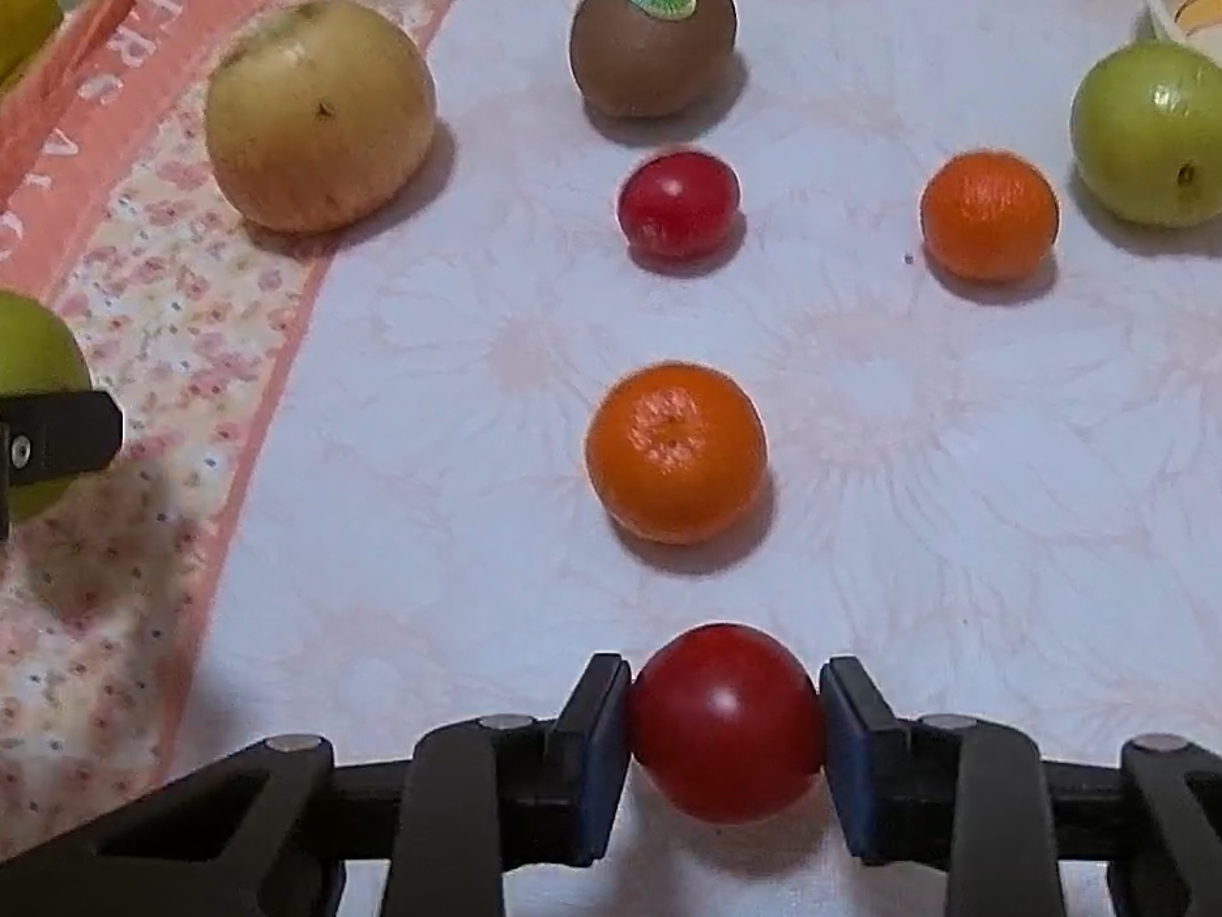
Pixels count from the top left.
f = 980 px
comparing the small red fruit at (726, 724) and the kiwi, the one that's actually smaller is the small red fruit.
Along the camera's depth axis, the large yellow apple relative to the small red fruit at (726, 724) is farther.
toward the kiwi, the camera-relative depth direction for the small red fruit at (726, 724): farther
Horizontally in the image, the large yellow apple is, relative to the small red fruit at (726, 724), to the left.
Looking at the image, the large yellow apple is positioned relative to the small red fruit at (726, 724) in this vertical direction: up.
